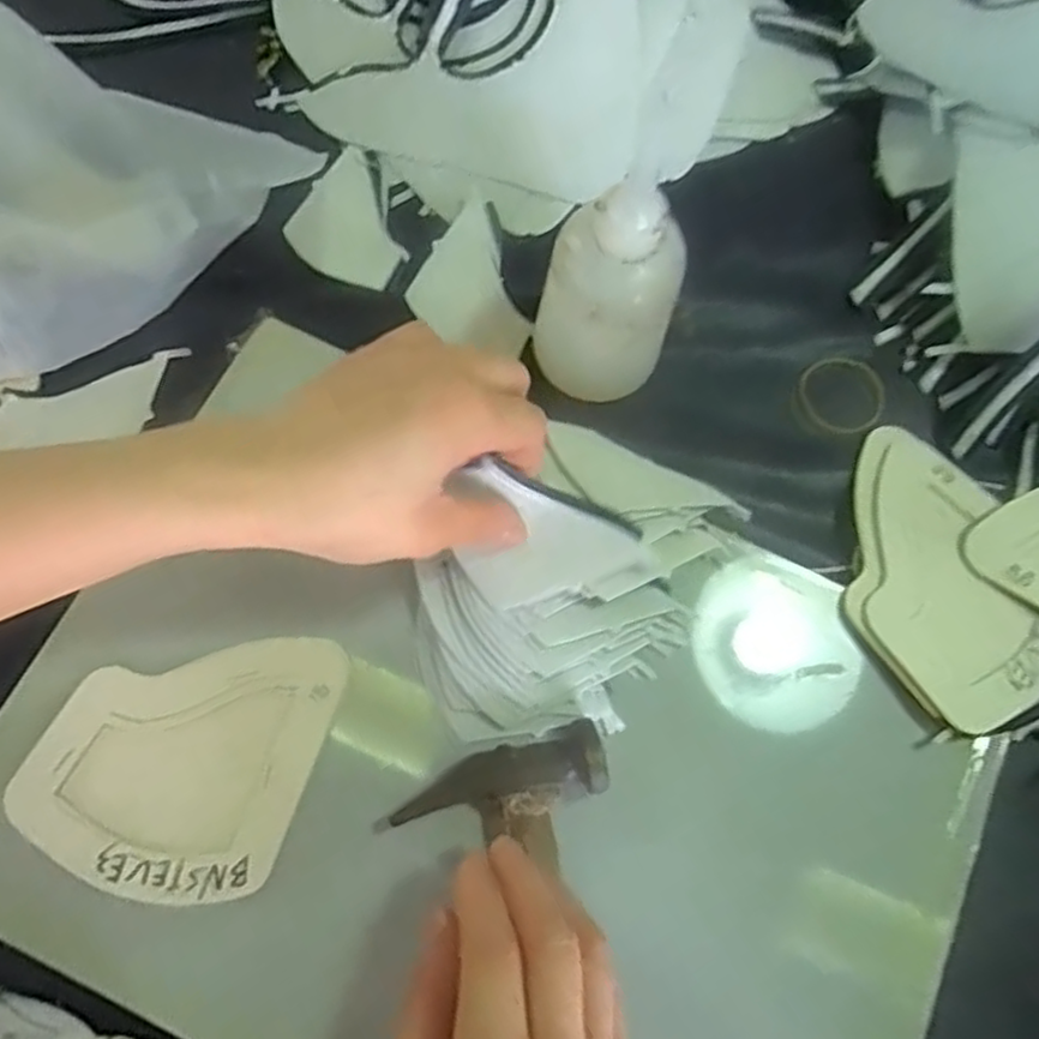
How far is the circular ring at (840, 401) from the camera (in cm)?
43.7
